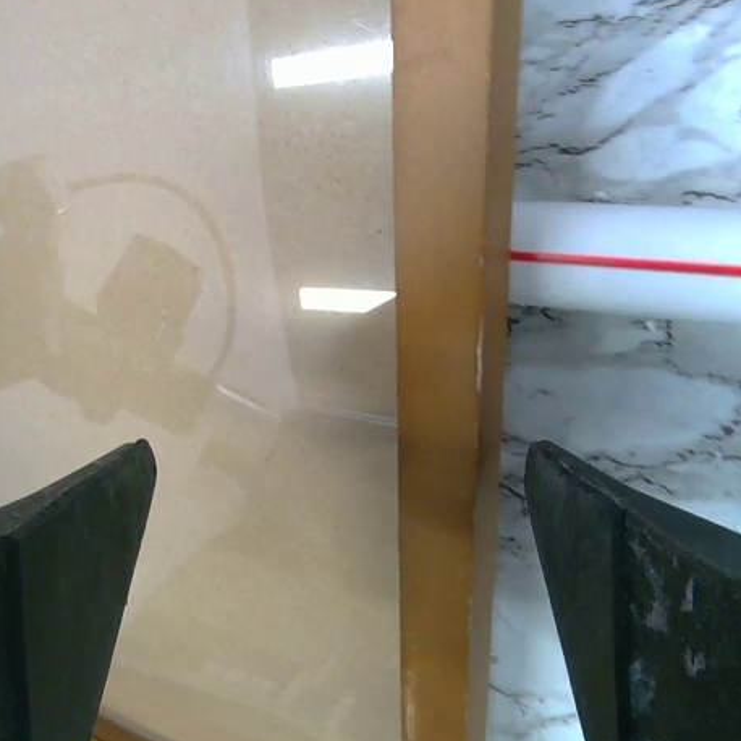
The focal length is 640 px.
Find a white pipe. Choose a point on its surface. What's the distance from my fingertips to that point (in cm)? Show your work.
Where the fingertips would meet: at (336, 458), depth ≈ 14.9 cm
White pipe: at (724, 266), depth ≈ 12.6 cm
Forward = object depth - fingertip depth = 12.6 - 14.9 = -2.3 cm
Right of the fingertips ≈ 7.8 cm
Down from the fingertips ≈ -4.1 cm
Straight-line distance = √(forward² + right² + down²) = √((-2.3)² + 7.8² + (-4.1)²) = 9.1 cm
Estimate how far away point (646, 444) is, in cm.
16.7
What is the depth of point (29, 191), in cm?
21.6
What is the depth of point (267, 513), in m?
0.21
